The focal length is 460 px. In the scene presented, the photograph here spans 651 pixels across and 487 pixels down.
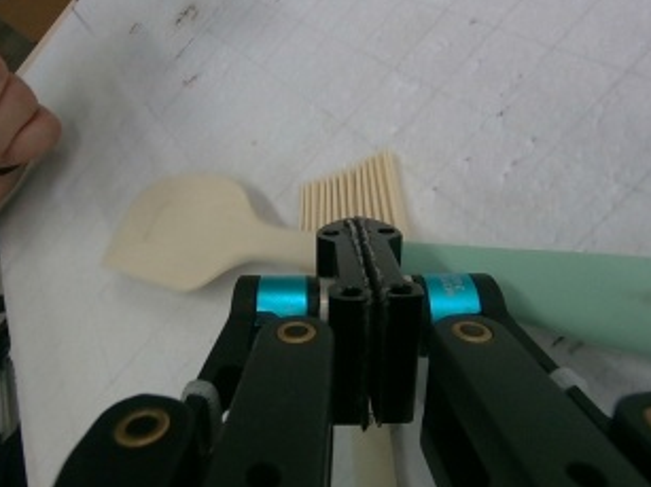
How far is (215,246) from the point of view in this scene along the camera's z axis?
0.477ft

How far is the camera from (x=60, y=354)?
184 mm

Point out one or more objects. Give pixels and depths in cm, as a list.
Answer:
- mint green spatula (599, 299): 8.4 cm

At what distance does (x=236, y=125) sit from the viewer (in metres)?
0.180

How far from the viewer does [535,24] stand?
4.96 inches

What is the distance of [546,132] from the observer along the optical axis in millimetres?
113

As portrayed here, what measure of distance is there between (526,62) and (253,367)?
4.31 inches

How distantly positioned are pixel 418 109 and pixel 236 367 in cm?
9.6

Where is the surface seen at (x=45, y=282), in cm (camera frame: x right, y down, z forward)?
(-13.3, 1.9, 21.3)

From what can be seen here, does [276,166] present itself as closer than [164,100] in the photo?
Yes

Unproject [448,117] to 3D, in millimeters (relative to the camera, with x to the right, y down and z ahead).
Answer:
(34, -35, 129)

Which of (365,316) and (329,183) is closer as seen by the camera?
(365,316)

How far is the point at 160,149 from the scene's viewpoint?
20.3cm

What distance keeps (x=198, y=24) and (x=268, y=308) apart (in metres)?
0.200

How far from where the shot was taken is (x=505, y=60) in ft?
0.415

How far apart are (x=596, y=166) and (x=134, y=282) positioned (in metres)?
0.156

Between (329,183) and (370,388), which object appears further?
(329,183)

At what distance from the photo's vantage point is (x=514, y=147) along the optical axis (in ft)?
0.379
